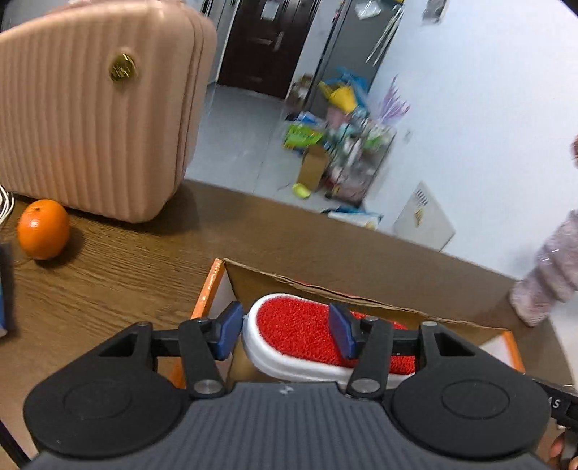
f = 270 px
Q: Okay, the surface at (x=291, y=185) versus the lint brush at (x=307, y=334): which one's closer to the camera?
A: lint brush at (x=307, y=334)
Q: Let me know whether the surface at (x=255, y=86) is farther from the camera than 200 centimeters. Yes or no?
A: Yes.
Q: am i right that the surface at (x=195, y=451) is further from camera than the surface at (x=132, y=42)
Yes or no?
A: No.
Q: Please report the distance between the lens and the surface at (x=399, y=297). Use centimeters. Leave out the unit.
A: 32.4
